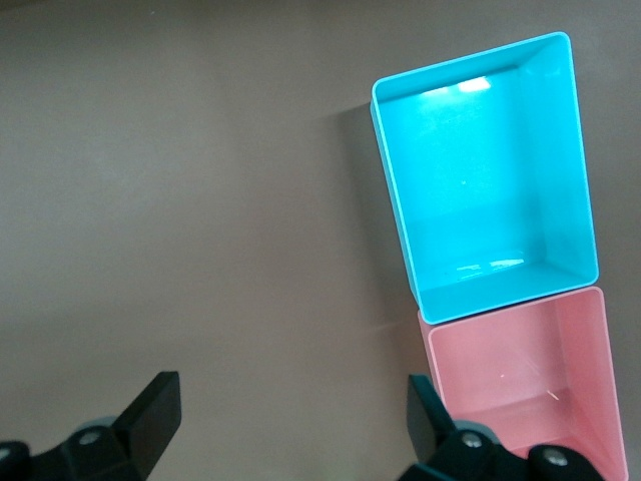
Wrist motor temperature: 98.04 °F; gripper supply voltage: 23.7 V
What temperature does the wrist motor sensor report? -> 98.04 °F
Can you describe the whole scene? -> Two open rectangular containers, one bright blue and one pink, sit end to end on the right side of a plain brownish-grey surface. Two black gripper fingers reach in from the bottom edge, and the left side of the surface is bare.
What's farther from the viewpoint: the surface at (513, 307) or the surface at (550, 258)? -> the surface at (550, 258)
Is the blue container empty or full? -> Empty
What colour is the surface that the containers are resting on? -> The surface is a brownish grey.
